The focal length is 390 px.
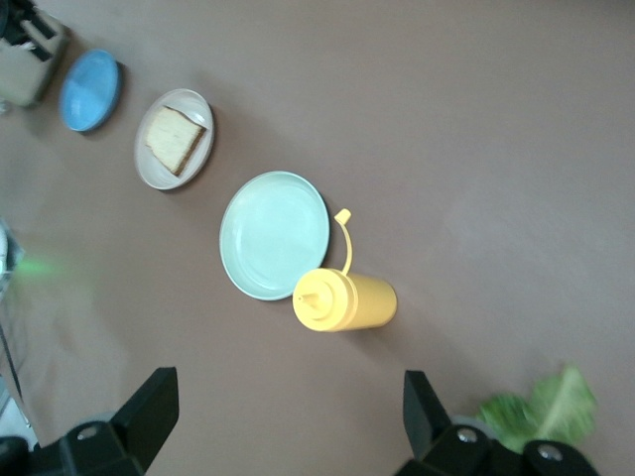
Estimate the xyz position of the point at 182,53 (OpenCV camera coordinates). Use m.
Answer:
(-0.288, -0.390, 0.796)

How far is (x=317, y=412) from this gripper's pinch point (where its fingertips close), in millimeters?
415

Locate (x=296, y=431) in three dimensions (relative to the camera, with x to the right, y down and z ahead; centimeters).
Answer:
(-3.4, 27.5, 54.6)

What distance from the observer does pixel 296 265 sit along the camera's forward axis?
578 mm

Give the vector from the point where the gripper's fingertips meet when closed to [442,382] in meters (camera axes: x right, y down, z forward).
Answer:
(0.160, 0.115, 0.304)

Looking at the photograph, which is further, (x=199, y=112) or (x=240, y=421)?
(x=199, y=112)

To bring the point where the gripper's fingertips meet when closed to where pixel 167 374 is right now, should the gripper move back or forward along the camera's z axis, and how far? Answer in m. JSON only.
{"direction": "back", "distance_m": 0.023}

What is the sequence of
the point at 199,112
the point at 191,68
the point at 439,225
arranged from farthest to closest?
1. the point at 191,68
2. the point at 199,112
3. the point at 439,225

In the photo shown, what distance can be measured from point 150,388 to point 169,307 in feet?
2.021

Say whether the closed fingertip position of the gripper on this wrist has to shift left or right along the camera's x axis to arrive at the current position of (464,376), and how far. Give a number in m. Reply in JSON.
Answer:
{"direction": "right", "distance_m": 0.184}

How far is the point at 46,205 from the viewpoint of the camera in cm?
95.2

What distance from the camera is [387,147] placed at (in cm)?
55.1

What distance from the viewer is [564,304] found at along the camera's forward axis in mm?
422

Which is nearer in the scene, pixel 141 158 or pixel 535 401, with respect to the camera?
pixel 535 401

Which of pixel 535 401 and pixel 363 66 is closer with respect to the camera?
pixel 535 401

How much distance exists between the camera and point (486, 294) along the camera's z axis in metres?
0.460

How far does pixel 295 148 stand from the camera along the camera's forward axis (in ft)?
2.053

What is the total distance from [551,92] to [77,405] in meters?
0.983

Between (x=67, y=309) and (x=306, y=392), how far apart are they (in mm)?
615

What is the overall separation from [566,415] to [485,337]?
4.16 inches

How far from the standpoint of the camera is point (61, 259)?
884 millimetres

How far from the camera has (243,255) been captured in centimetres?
62.7

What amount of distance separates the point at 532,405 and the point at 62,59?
1.293 metres

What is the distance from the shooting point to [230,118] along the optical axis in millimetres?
702

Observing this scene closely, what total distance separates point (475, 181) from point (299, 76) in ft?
1.135

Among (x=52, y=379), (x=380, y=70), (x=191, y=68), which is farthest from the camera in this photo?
(x=52, y=379)

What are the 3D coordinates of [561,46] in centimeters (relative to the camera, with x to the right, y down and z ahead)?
(29.4, -23.6, 46.4)
